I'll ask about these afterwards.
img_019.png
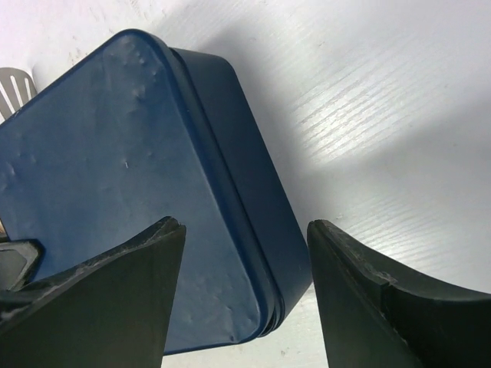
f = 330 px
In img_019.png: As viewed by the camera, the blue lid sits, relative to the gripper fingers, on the left.
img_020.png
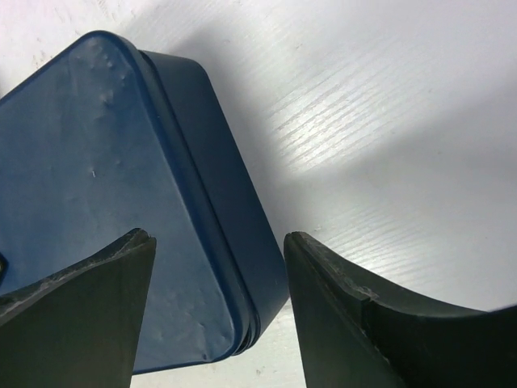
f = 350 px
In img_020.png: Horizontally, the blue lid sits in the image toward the left.
